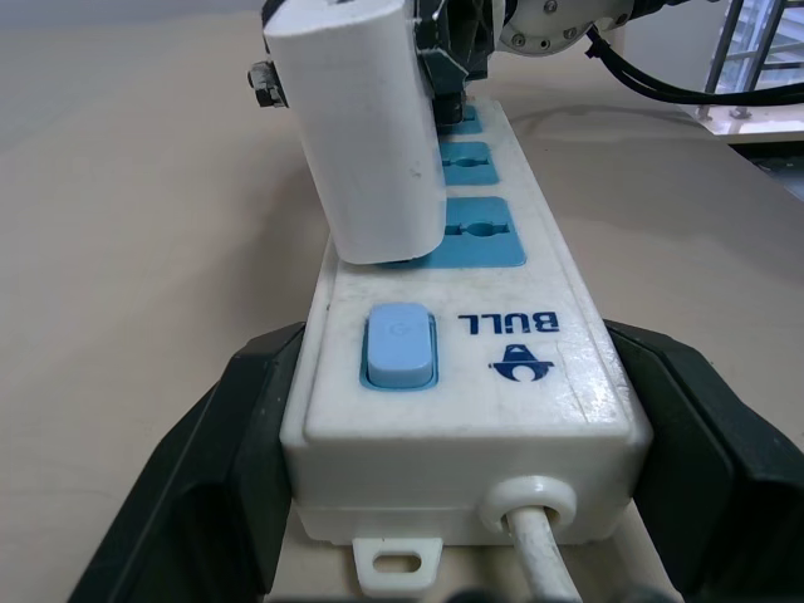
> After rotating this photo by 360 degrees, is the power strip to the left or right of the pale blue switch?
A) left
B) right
B
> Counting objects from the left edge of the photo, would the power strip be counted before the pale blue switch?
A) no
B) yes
A
